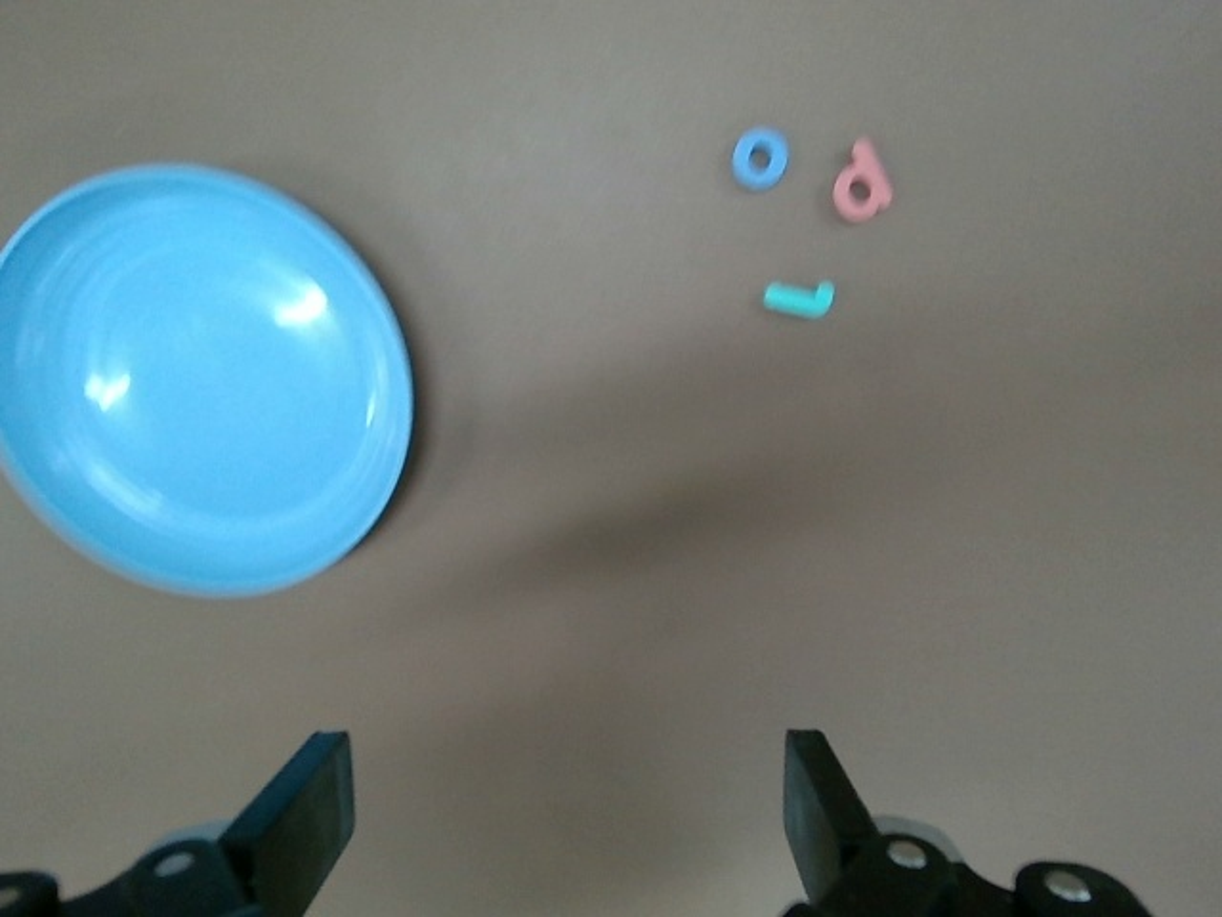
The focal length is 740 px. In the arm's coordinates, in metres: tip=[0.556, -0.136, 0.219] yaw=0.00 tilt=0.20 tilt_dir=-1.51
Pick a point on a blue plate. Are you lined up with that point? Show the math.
Blue plate: pixel (205, 377)
Spot straight below the gripper: (590, 464)
Offset right in the image ≈ -0.187 m
Offset up in the image ≈ 0.051 m
Image right, in the arm's axes = (cos(yaw), sin(yaw)) = (cos(0.00), sin(0.00)) = (1.000, 0.000)
Image up, in the arm's axes = (-sin(yaw), cos(yaw)) = (0.000, 1.000)
Move = offset right × image right + offset up × image up = -0.187 × (1.000, 0.000) + 0.051 × (0.000, 1.000) = (-0.187, 0.051) m
Target = tip + move = (0.556, -0.136) + (-0.187, 0.051) = (0.369, -0.085) m
Distance to move = √((-0.187)² + 0.051²) = 0.194 m
Lined up (within 0.02 m)? 0.194 ≥ 0.02, so no
